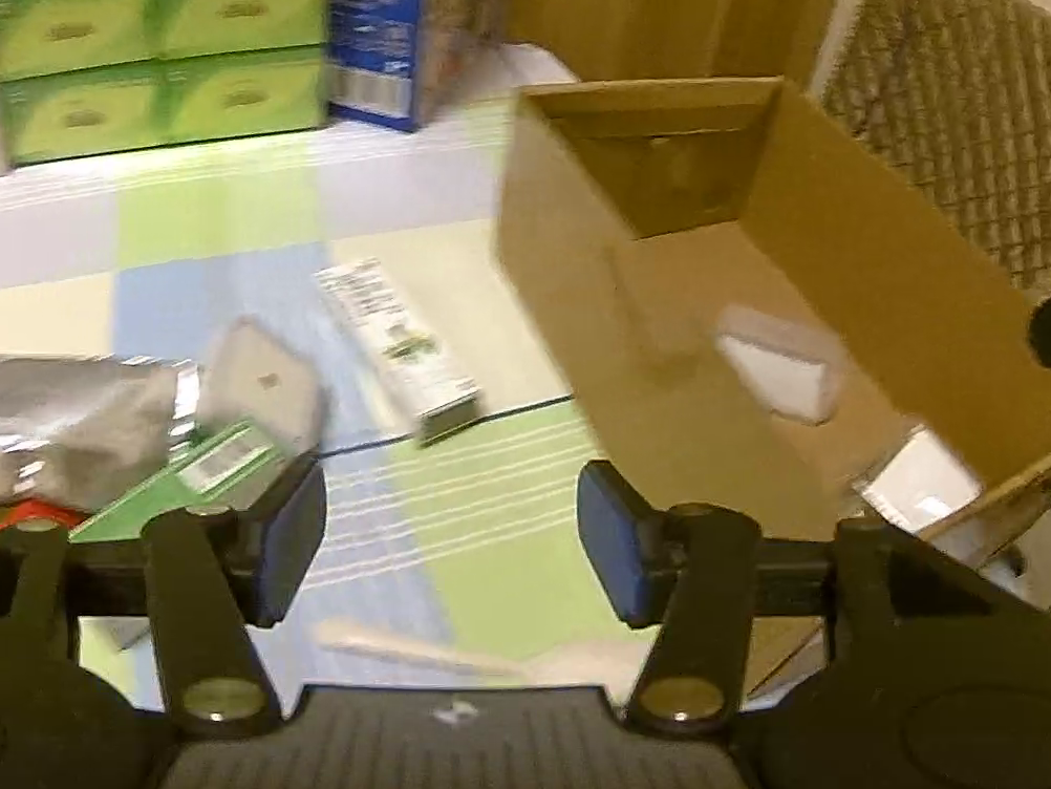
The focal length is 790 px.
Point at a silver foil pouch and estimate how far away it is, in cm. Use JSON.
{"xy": [18, 421], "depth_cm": 32.2}
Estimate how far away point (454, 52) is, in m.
0.666
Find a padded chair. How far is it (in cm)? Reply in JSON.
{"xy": [984, 122], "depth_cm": 68.7}
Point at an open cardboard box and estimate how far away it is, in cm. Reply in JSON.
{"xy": [560, 247], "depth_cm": 41.9}
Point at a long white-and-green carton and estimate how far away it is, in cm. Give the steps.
Position in the image: (402, 353)
Edges: (367, 367), (427, 327)
Apparent size = sqrt((427 - 367)^2 + (367 - 327)^2) = 72 px
Real size ≈ 4.0 cm
Distance from the camera = focal length * real size / apparent size = 790 * 4.0 / 72 = 43.9 cm
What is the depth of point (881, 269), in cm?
44.2
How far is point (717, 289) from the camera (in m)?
0.517
